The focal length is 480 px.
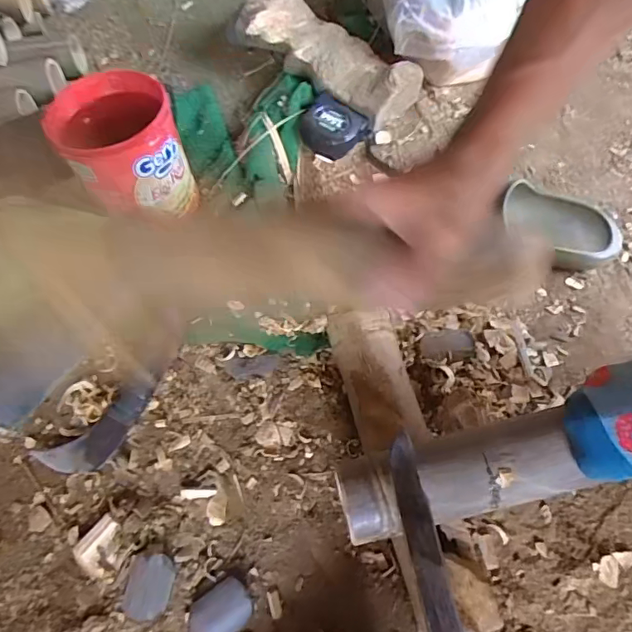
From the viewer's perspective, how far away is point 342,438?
51.0 cm

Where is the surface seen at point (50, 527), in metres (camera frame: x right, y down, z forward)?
(-0.271, 0.216, 0.495)

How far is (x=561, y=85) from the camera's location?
289 mm

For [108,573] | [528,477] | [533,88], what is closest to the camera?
[533,88]

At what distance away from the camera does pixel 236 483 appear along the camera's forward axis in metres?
0.505

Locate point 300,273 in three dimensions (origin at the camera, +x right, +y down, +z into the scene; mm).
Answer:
(-8, -23, 261)

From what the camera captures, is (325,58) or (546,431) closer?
(546,431)

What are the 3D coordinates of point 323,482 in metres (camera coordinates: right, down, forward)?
(0.007, 0.172, 0.501)

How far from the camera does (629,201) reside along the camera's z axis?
0.642 m

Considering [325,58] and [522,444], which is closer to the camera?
[522,444]

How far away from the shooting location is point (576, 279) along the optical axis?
59.3cm

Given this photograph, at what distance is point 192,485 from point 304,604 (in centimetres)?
15.8

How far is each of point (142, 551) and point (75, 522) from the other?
0.082 metres

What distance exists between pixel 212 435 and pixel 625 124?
72.5cm

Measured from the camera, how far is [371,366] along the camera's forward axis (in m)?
0.513

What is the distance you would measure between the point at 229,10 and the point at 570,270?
0.737 meters

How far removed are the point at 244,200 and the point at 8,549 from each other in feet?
1.538

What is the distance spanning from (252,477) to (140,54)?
2.397ft

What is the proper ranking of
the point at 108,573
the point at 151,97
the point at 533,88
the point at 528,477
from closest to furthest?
the point at 533,88, the point at 528,477, the point at 108,573, the point at 151,97

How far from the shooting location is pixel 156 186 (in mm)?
581

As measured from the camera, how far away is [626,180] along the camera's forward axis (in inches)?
26.04

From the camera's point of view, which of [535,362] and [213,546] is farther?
[535,362]

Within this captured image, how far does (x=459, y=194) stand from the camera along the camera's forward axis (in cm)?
28.5
